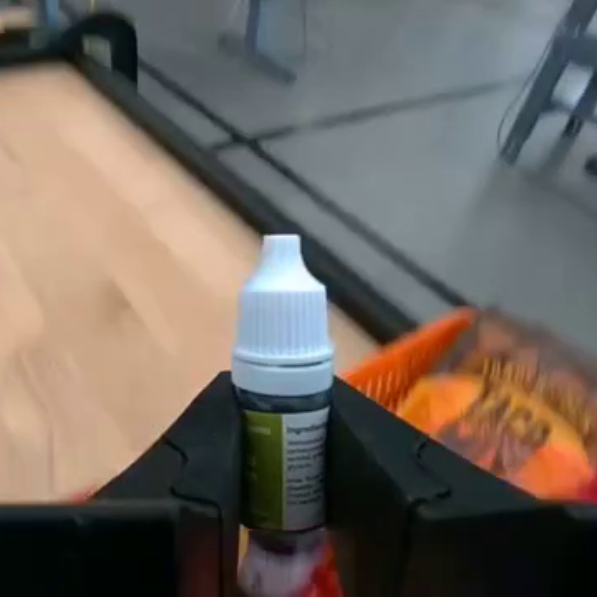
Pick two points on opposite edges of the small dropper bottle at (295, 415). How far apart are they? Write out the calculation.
Real size ≈ 1.4 cm
Opposite edges: (242, 415), (327, 415)
Apparent size = 327 − 242 = 85 px
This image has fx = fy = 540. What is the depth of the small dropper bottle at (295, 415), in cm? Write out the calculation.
Distance from the camera = focal length × real size / apparent size = 540 × 1.4 / 85 = 8.9 cm
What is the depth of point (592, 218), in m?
2.109
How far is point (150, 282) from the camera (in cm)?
34.5
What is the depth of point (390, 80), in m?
2.989
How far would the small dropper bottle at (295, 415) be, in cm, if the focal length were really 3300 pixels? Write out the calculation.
Distance from the camera = focal length × real size / apparent size = 3300 × 1.4 / 85 = 54.4 cm
